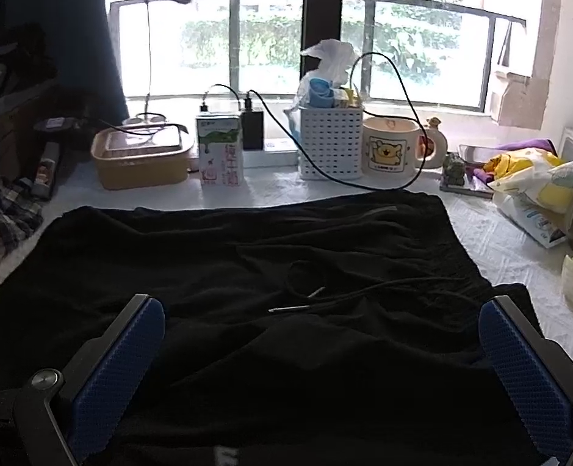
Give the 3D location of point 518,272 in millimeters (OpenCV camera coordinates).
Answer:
(253, 50, 355)

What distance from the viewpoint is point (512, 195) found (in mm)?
418

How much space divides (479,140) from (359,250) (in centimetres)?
205.2

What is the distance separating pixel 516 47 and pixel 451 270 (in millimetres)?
2220

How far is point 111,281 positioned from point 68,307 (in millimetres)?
57

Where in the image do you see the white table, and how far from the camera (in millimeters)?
(509, 256), 381 millimeters

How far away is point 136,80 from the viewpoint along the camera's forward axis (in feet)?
6.726

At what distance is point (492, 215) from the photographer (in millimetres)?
461

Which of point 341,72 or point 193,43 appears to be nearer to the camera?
point 341,72

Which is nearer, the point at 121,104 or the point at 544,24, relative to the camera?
the point at 121,104

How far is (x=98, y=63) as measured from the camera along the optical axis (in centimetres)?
54.0

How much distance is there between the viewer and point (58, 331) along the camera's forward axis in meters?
0.295

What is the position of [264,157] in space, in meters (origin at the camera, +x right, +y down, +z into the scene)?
(-0.038, -0.125, 0.621)

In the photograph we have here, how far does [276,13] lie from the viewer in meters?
1.857

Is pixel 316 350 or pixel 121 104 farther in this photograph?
pixel 121 104

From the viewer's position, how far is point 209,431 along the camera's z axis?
22.2 centimetres

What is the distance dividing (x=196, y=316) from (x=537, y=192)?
40.2 centimetres

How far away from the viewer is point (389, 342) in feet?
0.773
